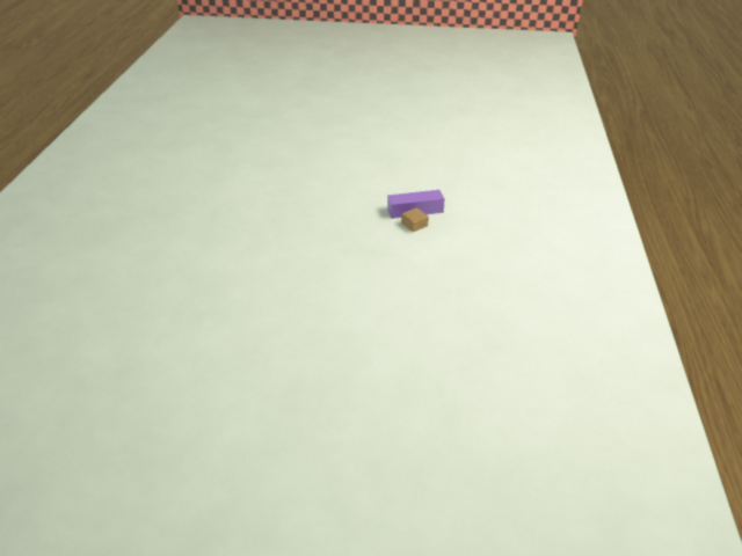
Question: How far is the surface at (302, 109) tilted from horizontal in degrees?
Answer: 0 deg.

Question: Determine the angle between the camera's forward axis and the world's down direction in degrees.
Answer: 51 deg.

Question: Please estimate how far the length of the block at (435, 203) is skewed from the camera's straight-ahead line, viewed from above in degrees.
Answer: 78 deg.

